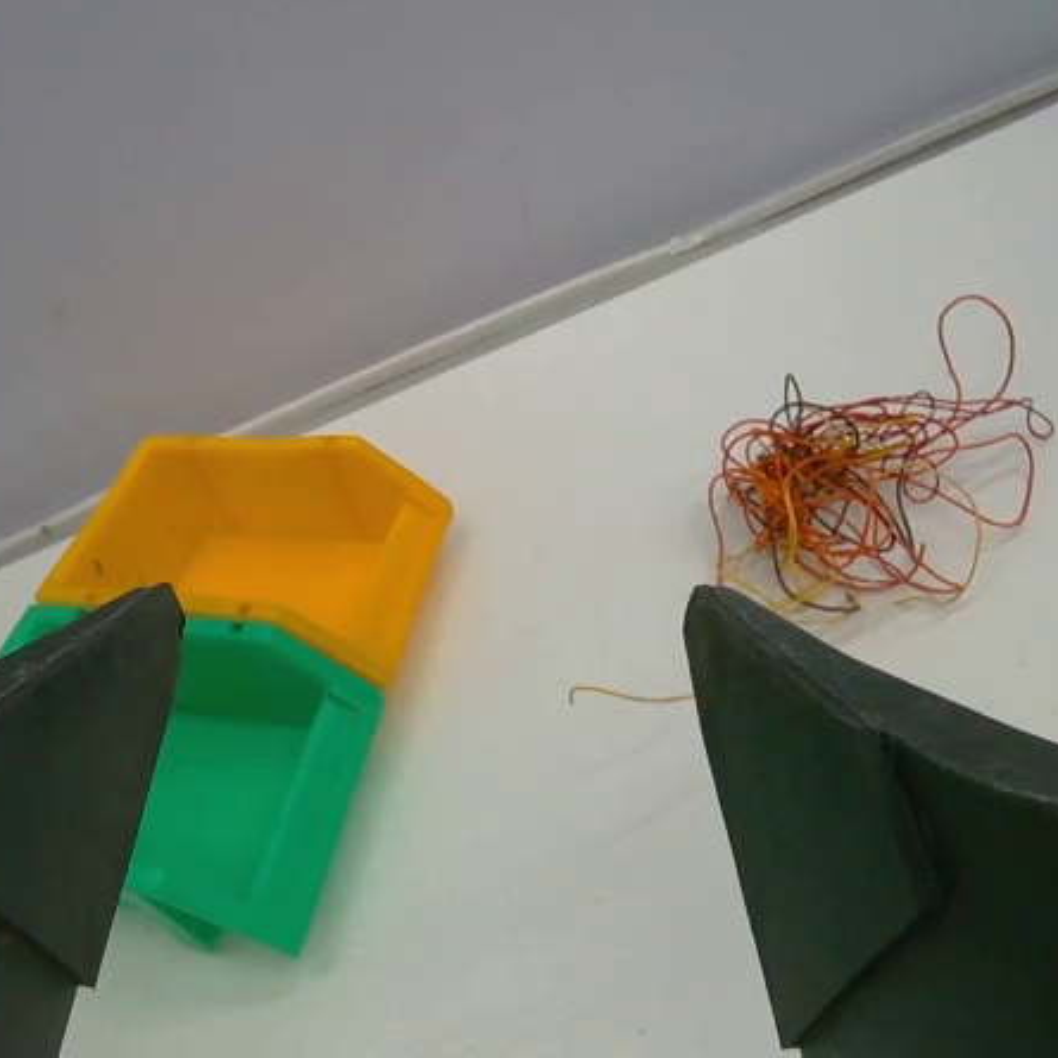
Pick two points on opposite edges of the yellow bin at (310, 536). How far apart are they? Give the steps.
True size ≈ 18.4 cm
Edge pixels: (106, 497), (429, 576)
Apparent size = √((429 − 106)² + (576 − 497)²) = 333 px
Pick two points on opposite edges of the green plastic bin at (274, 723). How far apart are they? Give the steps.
True size ≈ 12.1 cm
Edge pixels: (223, 930), (290, 638)
Apparent size = √((290 − 223)² + (930 − 638)²) = 300 px
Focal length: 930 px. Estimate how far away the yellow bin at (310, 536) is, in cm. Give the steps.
Distance from the camera = focal length × true size ÷ apparent size = 930 × 18.4 ÷ 333 = 51.4 cm
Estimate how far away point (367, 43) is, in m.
0.54
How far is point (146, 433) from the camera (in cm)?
64.8
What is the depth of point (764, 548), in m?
0.47
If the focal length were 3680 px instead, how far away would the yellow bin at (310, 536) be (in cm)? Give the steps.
Distance from the camera = focal length × true size ÷ apparent size = 3680 × 18.4 ÷ 333 = 203.3 cm
